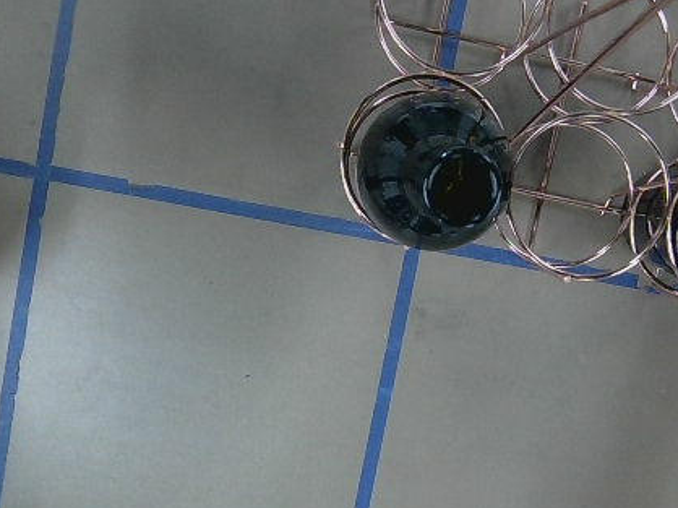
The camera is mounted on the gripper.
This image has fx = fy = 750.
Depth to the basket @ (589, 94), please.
48.0 centimeters
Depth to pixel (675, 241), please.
37.9 centimeters
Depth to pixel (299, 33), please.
48.4 centimeters
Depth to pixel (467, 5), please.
47.7 centimeters
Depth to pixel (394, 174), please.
31.8 centimeters
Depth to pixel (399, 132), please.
32.8 centimeters
